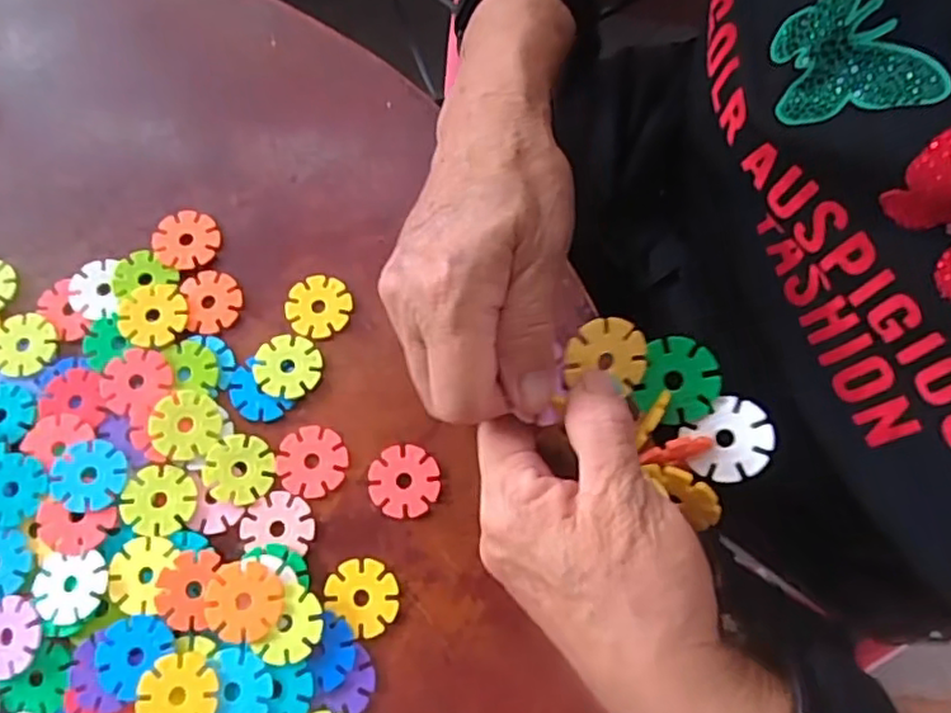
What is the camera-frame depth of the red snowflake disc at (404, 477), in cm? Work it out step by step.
Edge pixels: (403, 444), (403, 520)
Actual span across the view ≈ 3.4 cm
Apparent span = 520 - 444 = 76 px
Focal length ≈ 710 px
Distance from the camera = focal length · actual span / apparent span = 710 · 3.4 / 76 = 31.8 cm
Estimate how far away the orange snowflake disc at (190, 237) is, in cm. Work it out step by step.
Edge pixels: (150, 241), (222, 241)
Actual span across the view ≈ 3.6 cm
Apparent span = 222 - 150 = 72 px
Distance from the camera = focal length · actual span / apparent span = 710 · 3.6 / 72 = 35.5 cm
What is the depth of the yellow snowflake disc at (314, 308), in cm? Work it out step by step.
Edge pixels: (283, 308), (354, 308)
Actual span across the view ≈ 3.4 cm
Apparent span = 354 - 283 = 71 px
Distance from the camera = focal length · actual span / apparent span = 710 · 3.4 / 71 = 34.0 cm
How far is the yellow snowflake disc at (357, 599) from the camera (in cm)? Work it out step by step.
Edge pixels: (336, 570), (393, 622)
Actual span across the view ≈ 3.3 cm
Apparent span = √((393 - 336)² + (622 - 570)²) = 77 px
Distance from the camera = focal length · actual span / apparent span = 710 · 3.3 / 77 = 30.4 cm
